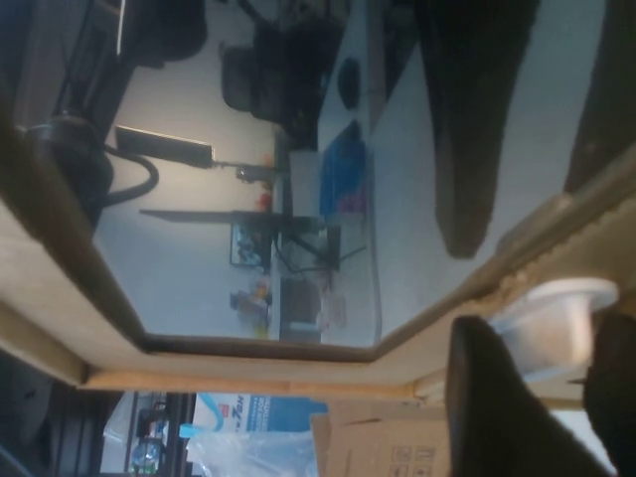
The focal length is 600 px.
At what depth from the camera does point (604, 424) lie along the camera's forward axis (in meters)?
0.11

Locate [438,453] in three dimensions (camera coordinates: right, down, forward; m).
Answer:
(0.115, 0.187, 0.542)

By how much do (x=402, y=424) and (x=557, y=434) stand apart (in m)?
0.47

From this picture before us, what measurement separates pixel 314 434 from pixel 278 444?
492 millimetres

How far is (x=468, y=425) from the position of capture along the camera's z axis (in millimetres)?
79

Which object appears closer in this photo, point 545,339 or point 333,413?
point 545,339

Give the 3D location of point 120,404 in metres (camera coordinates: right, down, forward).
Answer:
(-0.571, 0.483, 1.824)

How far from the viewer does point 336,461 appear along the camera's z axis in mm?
510

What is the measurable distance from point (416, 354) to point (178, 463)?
5.888 ft

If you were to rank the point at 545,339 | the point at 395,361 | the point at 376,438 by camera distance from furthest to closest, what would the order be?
the point at 376,438 → the point at 395,361 → the point at 545,339

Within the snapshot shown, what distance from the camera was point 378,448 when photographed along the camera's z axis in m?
0.52

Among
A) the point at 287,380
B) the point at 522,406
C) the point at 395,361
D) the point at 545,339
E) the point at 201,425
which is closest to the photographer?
the point at 522,406

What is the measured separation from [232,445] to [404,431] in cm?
58.2

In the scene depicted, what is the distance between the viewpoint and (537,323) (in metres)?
0.11

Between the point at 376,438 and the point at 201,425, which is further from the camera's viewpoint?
the point at 201,425

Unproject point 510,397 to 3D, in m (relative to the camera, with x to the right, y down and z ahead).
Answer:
(0.028, 0.021, 0.084)

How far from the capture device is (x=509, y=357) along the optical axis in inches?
3.80

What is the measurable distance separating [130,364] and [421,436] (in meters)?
0.37

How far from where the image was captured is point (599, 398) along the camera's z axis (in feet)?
0.38

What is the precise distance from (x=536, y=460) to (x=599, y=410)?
55 mm

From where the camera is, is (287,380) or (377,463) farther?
(377,463)

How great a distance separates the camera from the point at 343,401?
0.55 m

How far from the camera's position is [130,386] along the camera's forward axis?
0.24m
